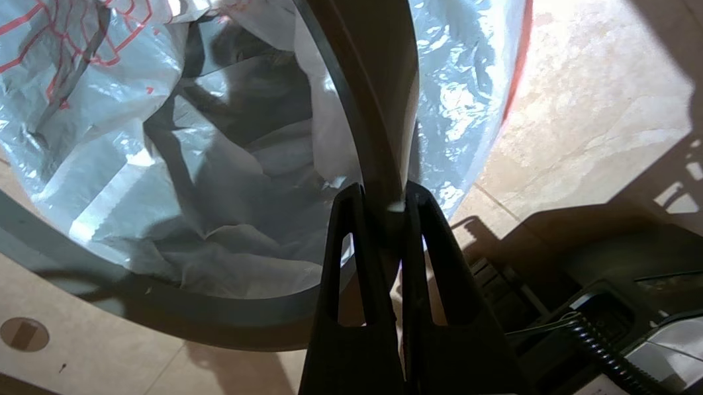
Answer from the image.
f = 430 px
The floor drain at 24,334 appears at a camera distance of 56 centimeters.
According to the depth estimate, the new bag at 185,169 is 28 centimeters from the camera.
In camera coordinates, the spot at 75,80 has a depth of 24 centimeters.
